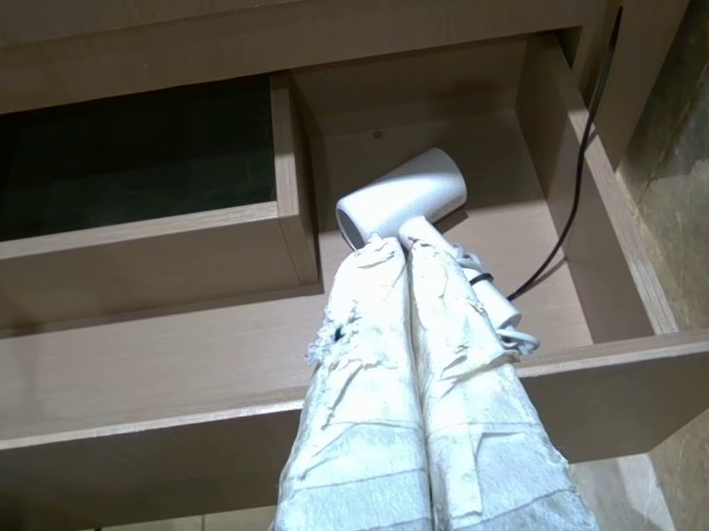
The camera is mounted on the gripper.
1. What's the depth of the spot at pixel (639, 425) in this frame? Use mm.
435 millimetres, roughly.
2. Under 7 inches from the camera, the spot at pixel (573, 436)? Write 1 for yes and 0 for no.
0
